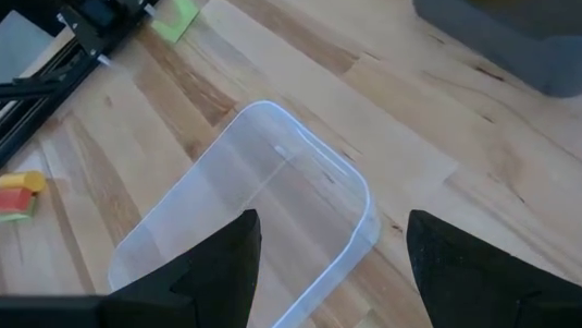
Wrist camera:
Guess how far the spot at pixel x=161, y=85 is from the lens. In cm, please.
49.0
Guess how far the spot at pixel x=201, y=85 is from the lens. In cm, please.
45.4
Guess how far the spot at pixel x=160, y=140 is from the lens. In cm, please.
44.8
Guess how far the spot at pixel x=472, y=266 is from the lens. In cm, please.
6.9
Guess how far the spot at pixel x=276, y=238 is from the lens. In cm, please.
32.8
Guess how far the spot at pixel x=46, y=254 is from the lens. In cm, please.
45.8
